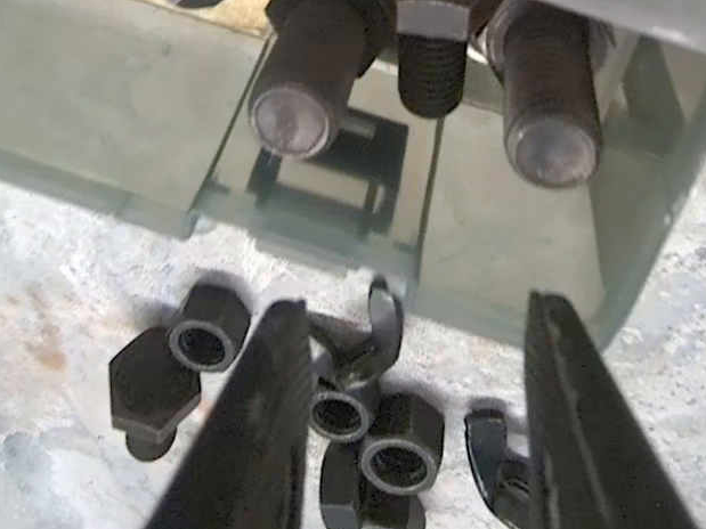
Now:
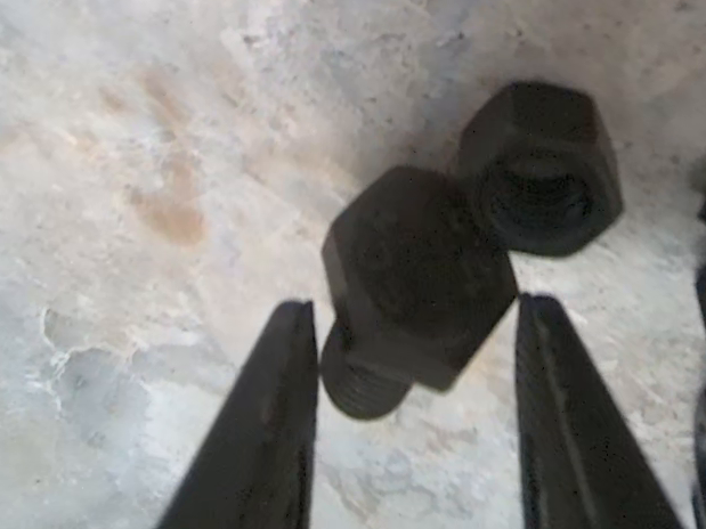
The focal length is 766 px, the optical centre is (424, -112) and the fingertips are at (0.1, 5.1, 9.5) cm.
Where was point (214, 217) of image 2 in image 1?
[71, 355]
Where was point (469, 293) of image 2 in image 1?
[172, 392]
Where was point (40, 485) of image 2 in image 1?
out of view
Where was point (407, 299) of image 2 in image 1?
[138, 396]
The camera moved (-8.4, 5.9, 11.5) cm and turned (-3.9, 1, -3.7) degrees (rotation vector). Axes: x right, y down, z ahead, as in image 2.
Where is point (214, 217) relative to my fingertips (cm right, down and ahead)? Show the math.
Same point in image 1: (71, 355)
Lens distortion: small
Without the rotation = (71, 355) rotated by (3.9, -1, 3.7) degrees = (41, 267)
Disparity in x = 41 - 214 = -173 px
Pixels from centre = 41 - 424 = -383 px
Depth = (focal length * move right - pixels from centre * move ahead) / disparity = (766 * (-8.4) - (-383) * 11.5) / (-173) = (-6434.4 - (-4404.5)) / (-173) = -2029.9 / (-173) = 11.7 cm
Right of the camera ~ -3.2 cm
Down from the camera ~ 4.7 cm
Offset = (right, down, depth) - fingertips = (-3.2, 4.7, 11.7) - (0.1, 5.1, 9.5) = (-3.3, -0.4, 2.2) cm
Is that point where the fingertips would close? no
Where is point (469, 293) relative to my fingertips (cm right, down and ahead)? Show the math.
Same point in image 1: (172, 392)
Lens distortion: small
Without the rotation = (172, 392) rotated by (3.9, -1, 3.7) degrees = (138, 306)
Disparity in x = 138 - 469 = -331 px
Pixels from centre = 138 - 424 = -286 px
Depth = (focal length * move right - pixels from centre * move ahead) / disparity = (766 * (-8.4) - (-286) * 11.5) / (-331) = (-6434.4 - (-3289)) / (-331) = -3145.4 / (-331) = 9.5 cm
Right of the camera ~ 0.6 cm
Down from the camera ~ 4.7 cm
Offset = (right, down, depth) - fingertips = (0.6, 4.7, 9.5) - (0.1, 5.1, 9.5) = (0.5, -0.4, 0.0) cm
Is that point where the fingertips would close? yes
